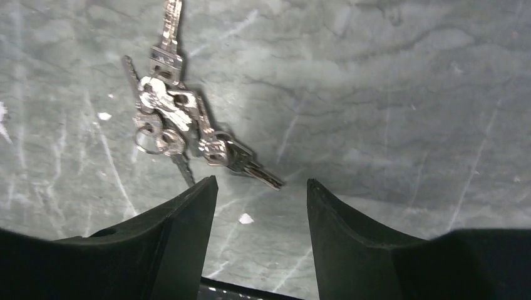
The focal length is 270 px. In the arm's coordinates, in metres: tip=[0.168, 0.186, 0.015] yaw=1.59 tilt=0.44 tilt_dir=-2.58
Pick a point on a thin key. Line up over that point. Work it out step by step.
Thin key: pixel (244, 165)
Where the gripper would land: (263, 175)
Error right in the image ≈ -0.011 m
Error up in the image ≈ 0.006 m
Image right, in the arm's axes = (cos(yaw), sin(yaw)) = (cos(1.59), sin(1.59)) = (-0.019, 1.000)
Image up, in the arm's axes = (-sin(yaw), cos(yaw)) = (-1.000, -0.019)
Move = error right × image right + error up × image up = -0.011 × (-0.019, 1.000) + 0.006 × (-1.000, -0.019) = (-0.006, -0.011) m
Target = tip + move = (0.168, 0.186) + (-0.006, -0.011) = (0.162, 0.175) m
Distance to move = √((-0.006)² + (-0.011)²) = 0.013 m
Lined up already (within 0.02 m)? 0.013 < 0.02, so yes
